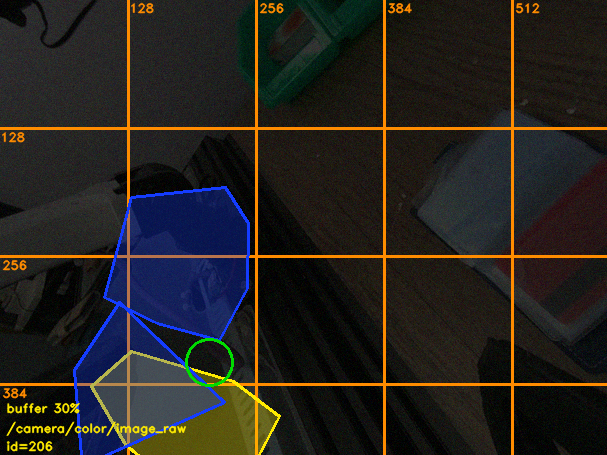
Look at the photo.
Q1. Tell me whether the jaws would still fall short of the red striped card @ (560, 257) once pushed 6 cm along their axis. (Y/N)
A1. Y

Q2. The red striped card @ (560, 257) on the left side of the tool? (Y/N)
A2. N

